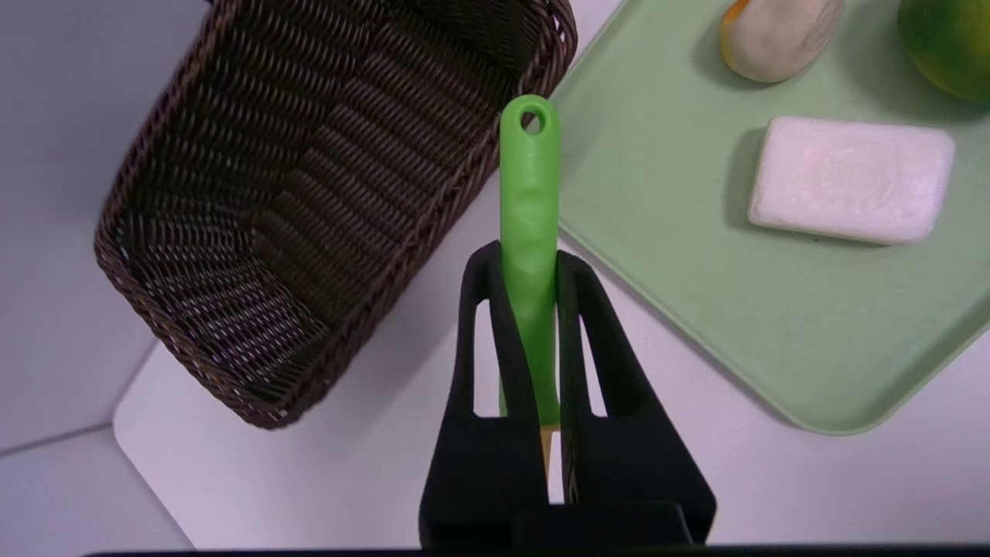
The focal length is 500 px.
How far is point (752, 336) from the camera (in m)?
0.297
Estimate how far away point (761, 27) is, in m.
0.261
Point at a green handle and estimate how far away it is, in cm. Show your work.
Position in the image: (530, 149)
Endpoints: (502, 260), (555, 260)
Apparent size = 555 - 502 = 53 px
Physical size ≈ 1.4 cm
Distance from the camera = focal length · physical size / apparent size = 500 · 1.4 / 53 = 13.2 cm
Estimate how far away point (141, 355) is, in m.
0.459
